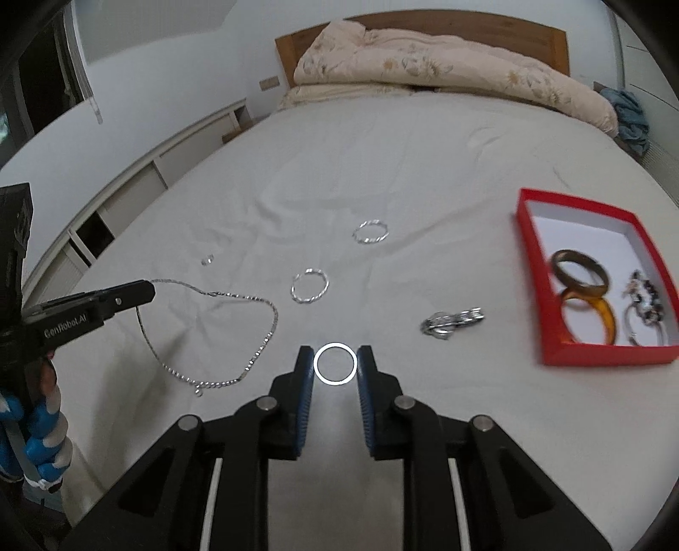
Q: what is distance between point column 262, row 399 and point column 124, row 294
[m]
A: 0.171
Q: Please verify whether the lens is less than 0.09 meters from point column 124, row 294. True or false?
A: False.
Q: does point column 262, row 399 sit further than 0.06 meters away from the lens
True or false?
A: True.
